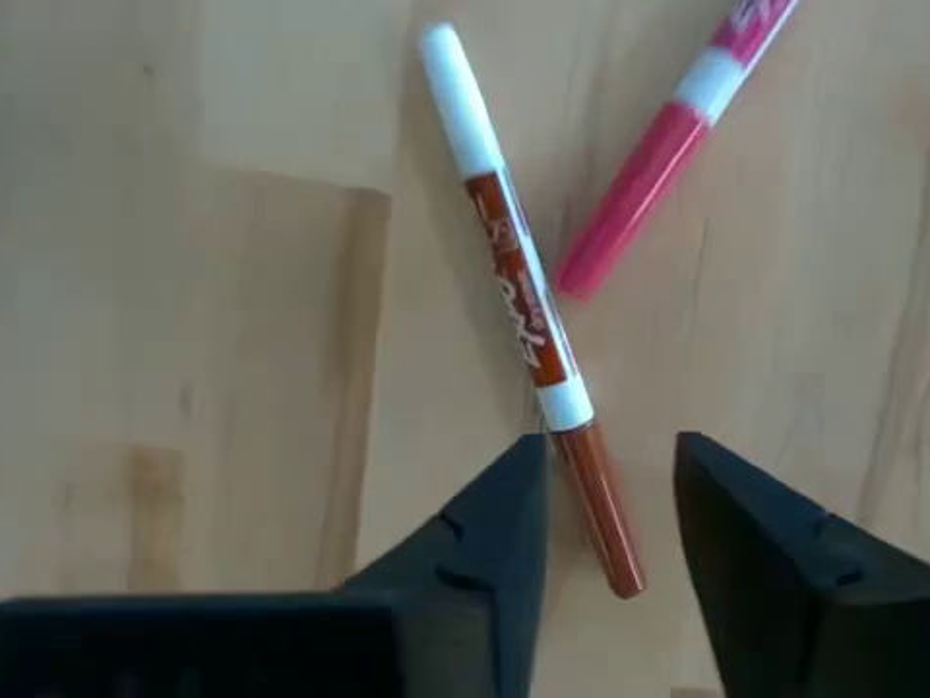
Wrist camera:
the way the pink-and-white marker at (653, 165) has to move sideways to be horizontally centred in the shot: left.
Horizontally, the gripper falls on this side of the white-and-brown marker at (516, 291) in the photo: right
best vertical move in the frame to get away from the white-and-brown marker at (516, 291): down
